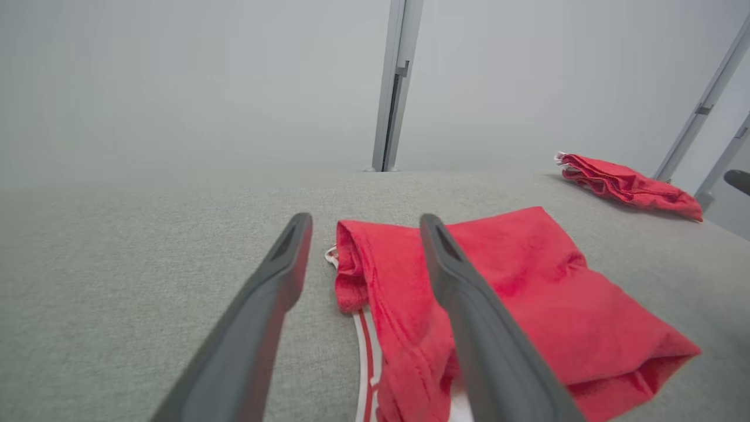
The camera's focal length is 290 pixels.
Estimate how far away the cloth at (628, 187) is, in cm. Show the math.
Real span ≈ 5.2 cm
Opposite edges: (623, 204), (635, 170)
Apparent span = √((635 − 623)² + (204 − 170)²) = 36 px
Depth = focal length × real span / apparent span = 290 × 5.2 / 36 = 41.9 cm
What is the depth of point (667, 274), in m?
0.29
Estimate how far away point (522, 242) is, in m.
0.24
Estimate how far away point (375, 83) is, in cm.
66.2
